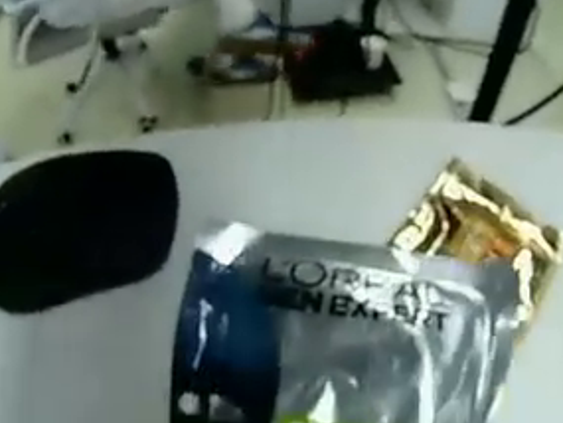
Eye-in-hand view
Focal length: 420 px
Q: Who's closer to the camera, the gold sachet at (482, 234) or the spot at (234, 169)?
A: The gold sachet at (482, 234).
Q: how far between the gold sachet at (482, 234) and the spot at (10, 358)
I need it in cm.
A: About 19.6 centimetres.
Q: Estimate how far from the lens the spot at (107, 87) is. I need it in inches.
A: About 56.1 inches.
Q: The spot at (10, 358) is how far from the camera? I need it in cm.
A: About 13.6 centimetres.
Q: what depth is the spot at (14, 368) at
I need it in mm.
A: About 134 millimetres.
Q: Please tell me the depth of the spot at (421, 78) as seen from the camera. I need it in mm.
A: About 1388 millimetres.
